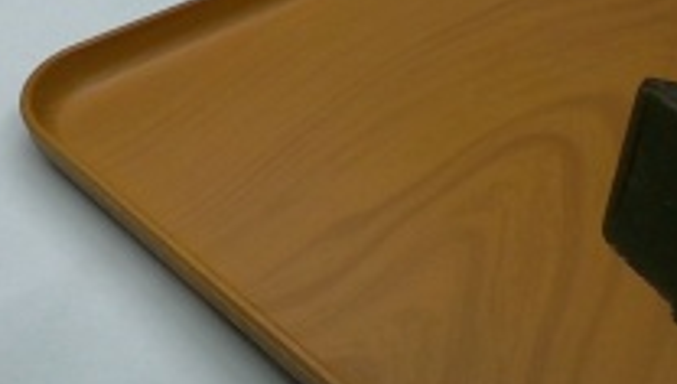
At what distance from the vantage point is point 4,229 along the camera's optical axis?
0.566ft

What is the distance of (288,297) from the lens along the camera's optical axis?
0.165 meters

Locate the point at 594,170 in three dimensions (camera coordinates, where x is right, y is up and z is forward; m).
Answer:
(0.071, 0.007, 0.215)

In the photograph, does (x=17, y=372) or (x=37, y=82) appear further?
(x=37, y=82)

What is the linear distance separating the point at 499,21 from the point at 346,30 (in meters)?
0.061

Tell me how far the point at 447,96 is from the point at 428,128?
0.072ft

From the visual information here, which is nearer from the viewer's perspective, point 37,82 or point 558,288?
point 558,288

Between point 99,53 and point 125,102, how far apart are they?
0.068 ft

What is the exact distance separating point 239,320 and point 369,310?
0.031 meters

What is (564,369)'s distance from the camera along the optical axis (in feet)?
0.529

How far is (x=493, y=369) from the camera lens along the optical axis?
15.8cm

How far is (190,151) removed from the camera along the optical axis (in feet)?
0.661

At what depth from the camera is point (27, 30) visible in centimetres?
24.9

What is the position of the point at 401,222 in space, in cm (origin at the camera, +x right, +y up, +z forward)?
(1.5, -0.8, 18.9)

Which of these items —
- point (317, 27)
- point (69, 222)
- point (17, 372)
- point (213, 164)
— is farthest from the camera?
point (317, 27)

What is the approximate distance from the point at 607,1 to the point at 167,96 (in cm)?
18.9

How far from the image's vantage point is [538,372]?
159mm

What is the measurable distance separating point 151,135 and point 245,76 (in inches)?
1.73

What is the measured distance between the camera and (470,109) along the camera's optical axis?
0.766 feet

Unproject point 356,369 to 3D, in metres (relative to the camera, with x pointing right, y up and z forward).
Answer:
(0.003, -0.037, 0.153)

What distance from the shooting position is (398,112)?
0.749ft

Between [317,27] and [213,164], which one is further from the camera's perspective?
[317,27]

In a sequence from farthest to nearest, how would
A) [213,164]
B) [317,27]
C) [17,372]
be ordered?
[317,27] > [213,164] > [17,372]
